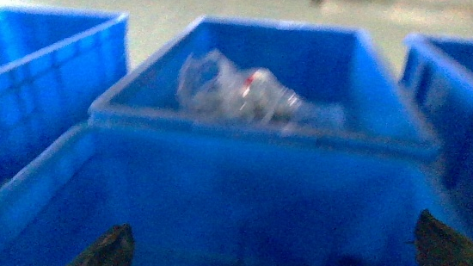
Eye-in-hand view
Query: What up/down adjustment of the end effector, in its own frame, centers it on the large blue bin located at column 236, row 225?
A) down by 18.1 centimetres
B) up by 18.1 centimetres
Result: A) down by 18.1 centimetres
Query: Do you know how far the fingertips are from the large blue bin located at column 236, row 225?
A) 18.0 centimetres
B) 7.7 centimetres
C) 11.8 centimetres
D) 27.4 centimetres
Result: D) 27.4 centimetres
